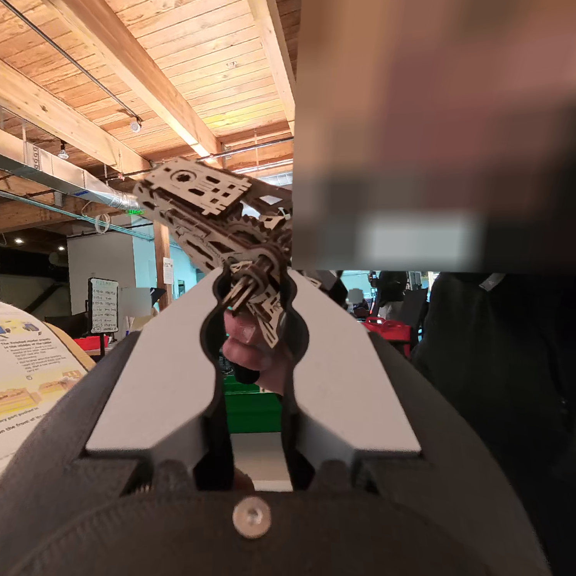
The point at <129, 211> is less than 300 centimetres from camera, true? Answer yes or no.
no
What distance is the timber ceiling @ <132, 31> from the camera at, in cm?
about 264.5 centimetres
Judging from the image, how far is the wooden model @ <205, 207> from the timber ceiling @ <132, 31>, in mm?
about 3584 millimetres
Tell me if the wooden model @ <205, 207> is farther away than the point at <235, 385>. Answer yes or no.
no
